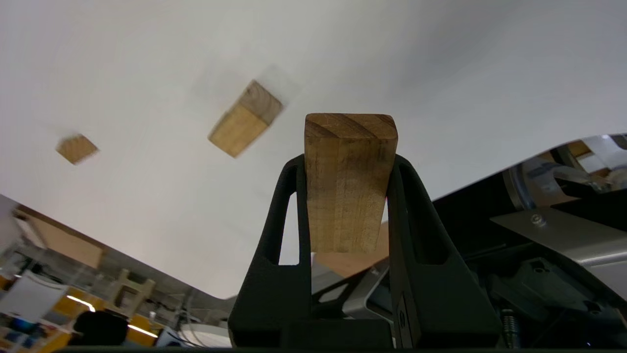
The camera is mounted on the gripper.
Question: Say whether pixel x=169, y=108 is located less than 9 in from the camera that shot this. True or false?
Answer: false

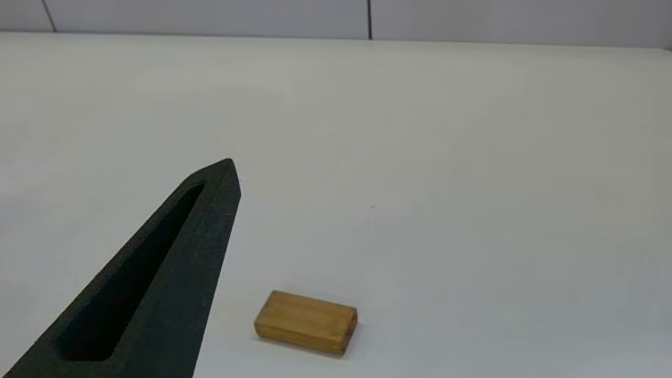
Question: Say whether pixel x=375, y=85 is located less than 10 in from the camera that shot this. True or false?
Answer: false

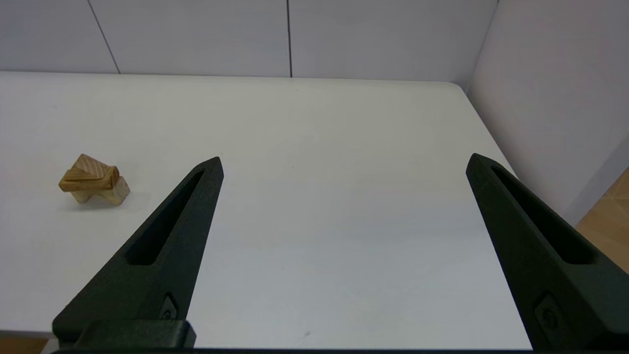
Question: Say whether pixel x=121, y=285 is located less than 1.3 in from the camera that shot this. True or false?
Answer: false

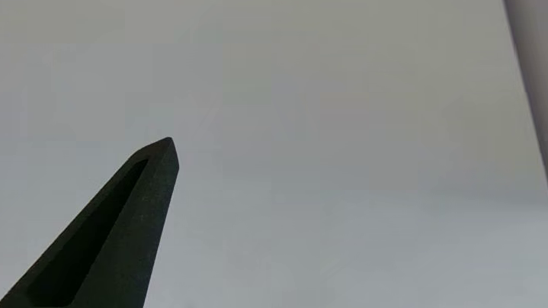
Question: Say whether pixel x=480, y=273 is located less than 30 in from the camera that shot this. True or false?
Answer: true

